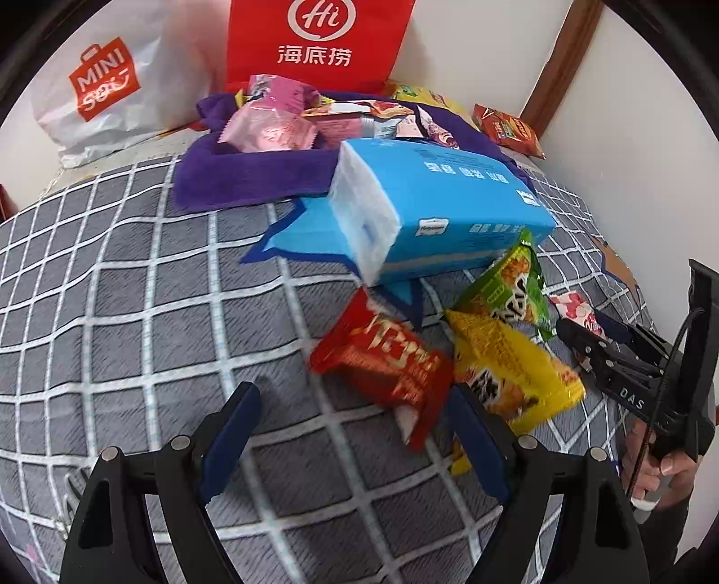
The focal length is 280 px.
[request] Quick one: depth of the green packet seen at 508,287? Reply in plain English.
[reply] The z-distance from the camera to the green packet seen at 508,287 is 0.131 meters.
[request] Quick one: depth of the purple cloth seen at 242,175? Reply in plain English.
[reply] The z-distance from the camera to the purple cloth seen at 242,175 is 0.158 meters.
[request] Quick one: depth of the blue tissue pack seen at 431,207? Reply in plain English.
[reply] The z-distance from the camera to the blue tissue pack seen at 431,207 is 0.127 meters.
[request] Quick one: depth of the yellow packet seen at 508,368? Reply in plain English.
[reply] The z-distance from the camera to the yellow packet seen at 508,368 is 0.102 meters.
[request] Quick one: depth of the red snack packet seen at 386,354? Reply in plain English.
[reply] The z-distance from the camera to the red snack packet seen at 386,354 is 0.114 meters.
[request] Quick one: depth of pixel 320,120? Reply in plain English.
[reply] The z-distance from the camera to pixel 320,120 is 0.168 meters.
